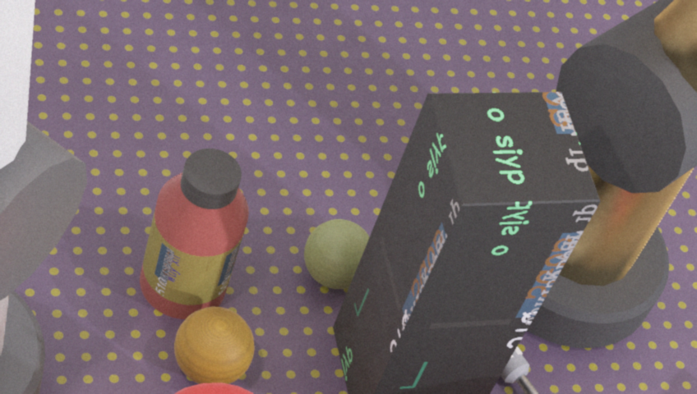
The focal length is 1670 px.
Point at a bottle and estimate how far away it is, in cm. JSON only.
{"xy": [195, 235], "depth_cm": 87.1}
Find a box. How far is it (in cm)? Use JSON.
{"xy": [465, 244], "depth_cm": 77.7}
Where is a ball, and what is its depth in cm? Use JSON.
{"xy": [214, 345], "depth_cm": 87.6}
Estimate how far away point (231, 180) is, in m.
0.862
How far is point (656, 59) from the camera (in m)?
0.822
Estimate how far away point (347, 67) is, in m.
1.071
